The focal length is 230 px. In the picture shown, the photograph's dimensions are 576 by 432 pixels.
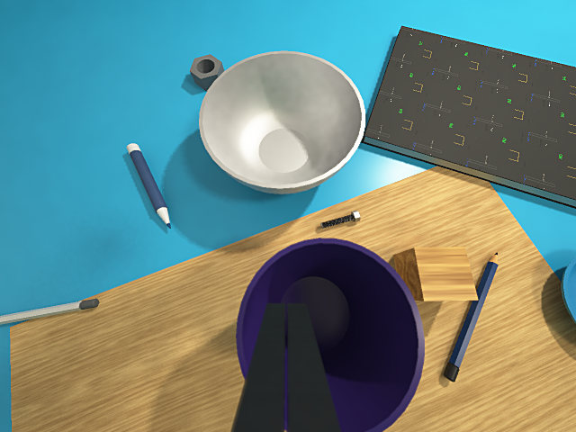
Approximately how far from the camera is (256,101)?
23.5 centimetres

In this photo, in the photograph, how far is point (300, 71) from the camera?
0.220 meters

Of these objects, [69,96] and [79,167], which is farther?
[69,96]

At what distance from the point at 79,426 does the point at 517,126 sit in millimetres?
465

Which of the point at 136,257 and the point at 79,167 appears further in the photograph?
the point at 79,167

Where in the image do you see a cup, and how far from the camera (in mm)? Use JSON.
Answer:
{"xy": [346, 325], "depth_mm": 189}

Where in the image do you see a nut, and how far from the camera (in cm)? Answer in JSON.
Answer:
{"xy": [206, 67], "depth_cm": 27.0}

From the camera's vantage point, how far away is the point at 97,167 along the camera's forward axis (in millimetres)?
242

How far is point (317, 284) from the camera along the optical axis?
0.651 ft

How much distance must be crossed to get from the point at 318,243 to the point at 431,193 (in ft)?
0.535

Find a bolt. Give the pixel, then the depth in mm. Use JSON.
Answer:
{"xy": [342, 220], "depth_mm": 212}

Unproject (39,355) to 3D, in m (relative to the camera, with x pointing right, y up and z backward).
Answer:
(-0.204, -0.114, -0.190)

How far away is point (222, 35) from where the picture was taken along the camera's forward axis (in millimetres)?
296

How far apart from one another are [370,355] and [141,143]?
0.286 metres

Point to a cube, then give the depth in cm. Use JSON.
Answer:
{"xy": [436, 274], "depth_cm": 16.7}

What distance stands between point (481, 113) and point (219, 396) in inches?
14.05

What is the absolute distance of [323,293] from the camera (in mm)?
196

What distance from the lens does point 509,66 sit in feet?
0.842

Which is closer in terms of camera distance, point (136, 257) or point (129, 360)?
point (129, 360)

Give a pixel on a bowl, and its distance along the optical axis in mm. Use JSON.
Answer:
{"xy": [282, 121], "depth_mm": 248}

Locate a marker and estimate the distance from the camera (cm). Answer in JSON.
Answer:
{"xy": [148, 183], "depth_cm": 22.3}

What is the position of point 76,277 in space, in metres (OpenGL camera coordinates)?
(-0.191, -0.055, -0.208)

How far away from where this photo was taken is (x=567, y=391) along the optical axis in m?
0.176
